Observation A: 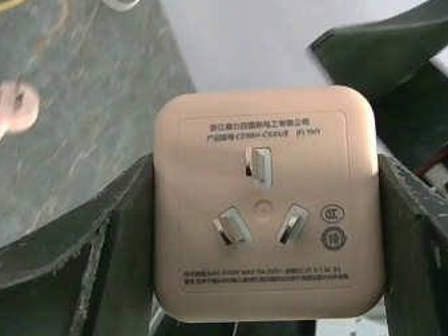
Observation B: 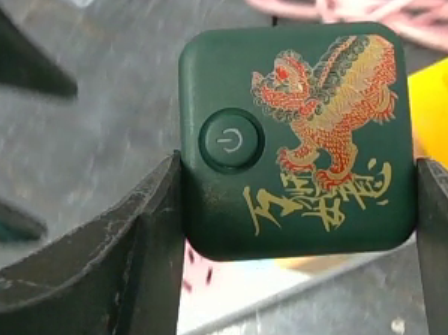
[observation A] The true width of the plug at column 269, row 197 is 5.3 centimeters.
